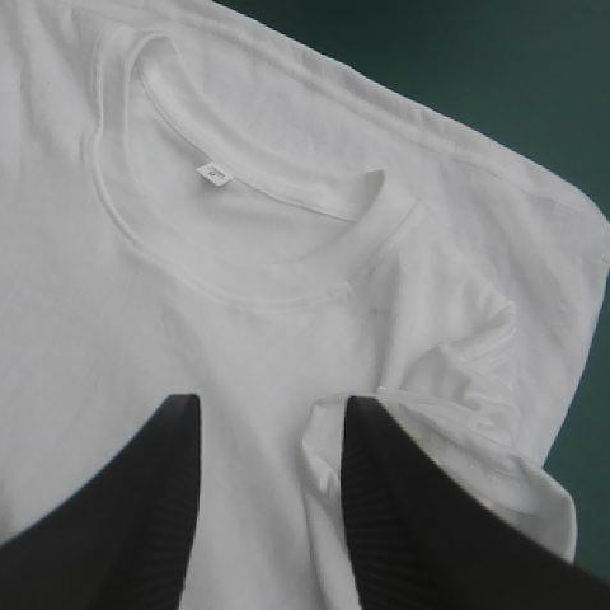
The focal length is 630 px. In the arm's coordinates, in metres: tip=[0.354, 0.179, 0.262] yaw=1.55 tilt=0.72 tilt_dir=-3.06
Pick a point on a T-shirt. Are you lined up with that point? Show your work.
T-shirt: at (112, 253)
Spot straight below the gripper: (296, 479)
Error right in the image ≈ -0.095 m
Error up in the image ≈ 0.110 m
Image right, in the arm's axes = (cos(yaw), sin(yaw)) = (cos(1.55), sin(1.55)) = (0.021, 1.000)
Image up, in the arm's axes = (-sin(yaw), cos(yaw)) = (-1.000, 0.021)
Move = error right × image right + error up × image up = -0.095 × (0.021, 1.000) + 0.110 × (-1.000, 0.021) = (-0.112, -0.093) m
New position = tip + move = (0.354, 0.179) + (-0.112, -0.093) = (0.242, 0.086) m
Distance to move = √((-0.112)² + (-0.093)²) = 0.146 m
Lined up (within 0.02 m)? 0.146 ≥ 0.02, so no
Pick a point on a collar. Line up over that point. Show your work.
Collar: at (256, 282)
Spot straight below the gripper: (296, 479)
Error right in the image ≈ -0.020 m
Error up in the image ≈ 0.094 m
Image right, in the arm's axes = (cos(yaw), sin(yaw)) = (cos(1.55), sin(1.55)) = (0.021, 1.000)
Image up, in the arm's axes = (-sin(yaw), cos(yaw)) = (-1.000, 0.021)
Move = error right × image right + error up × image up = -0.020 × (0.021, 1.000) + 0.094 × (-1.000, 0.021) = (-0.094, -0.018) m
New position = tip + move = (0.354, 0.179) + (-0.094, -0.018) = (0.260, 0.161) m
Distance to move = √((-0.094)² + (-0.018)²) = 0.096 m
Lined up before moving (within 0.02 m)? 0.096 ≥ 0.02, so no
